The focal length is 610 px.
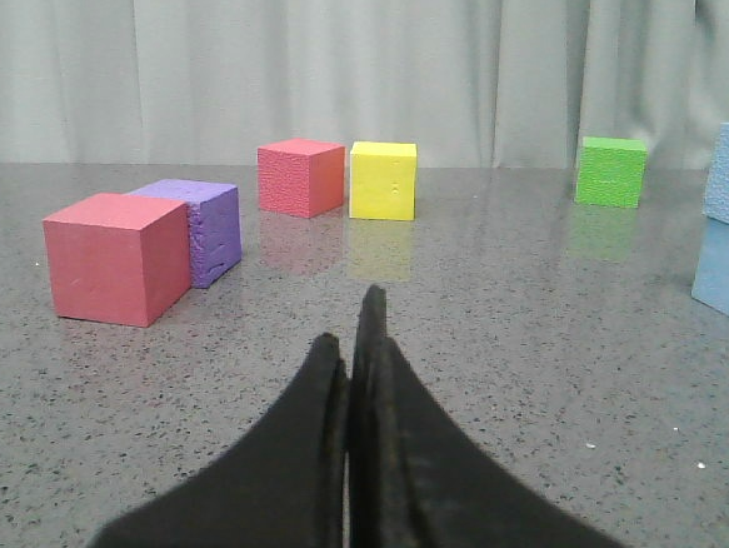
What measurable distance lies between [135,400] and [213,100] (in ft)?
1.735

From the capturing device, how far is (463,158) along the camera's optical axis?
790mm

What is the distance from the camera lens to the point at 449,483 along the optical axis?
0.067 metres

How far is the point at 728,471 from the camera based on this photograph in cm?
25.9

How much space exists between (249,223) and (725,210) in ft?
1.207

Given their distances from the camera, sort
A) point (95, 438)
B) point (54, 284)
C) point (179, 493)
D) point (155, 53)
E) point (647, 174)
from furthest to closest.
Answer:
point (647, 174) > point (155, 53) > point (54, 284) > point (95, 438) > point (179, 493)

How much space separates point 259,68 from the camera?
732mm

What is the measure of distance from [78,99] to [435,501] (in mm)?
787

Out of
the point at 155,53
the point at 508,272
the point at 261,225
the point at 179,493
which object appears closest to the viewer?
the point at 179,493

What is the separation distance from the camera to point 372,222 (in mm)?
563

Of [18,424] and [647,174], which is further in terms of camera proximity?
[647,174]

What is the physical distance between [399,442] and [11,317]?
36.5 cm

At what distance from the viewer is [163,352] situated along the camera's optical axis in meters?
0.336

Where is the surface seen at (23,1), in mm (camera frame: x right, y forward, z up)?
(-391, 689, 311)

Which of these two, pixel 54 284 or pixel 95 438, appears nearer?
pixel 95 438

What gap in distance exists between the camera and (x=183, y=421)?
0.920 ft

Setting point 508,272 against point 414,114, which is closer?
point 508,272

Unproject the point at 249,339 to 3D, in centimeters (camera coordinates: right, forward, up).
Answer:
(-6.5, 35.0, -3.7)

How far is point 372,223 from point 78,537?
0.382 meters

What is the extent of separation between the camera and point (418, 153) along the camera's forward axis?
0.784 m

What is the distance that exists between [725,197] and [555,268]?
12.3 centimetres

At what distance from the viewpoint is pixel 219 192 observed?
42.1 centimetres

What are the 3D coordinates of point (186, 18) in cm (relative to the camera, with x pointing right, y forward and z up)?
(-20.7, 70.2, 29.8)
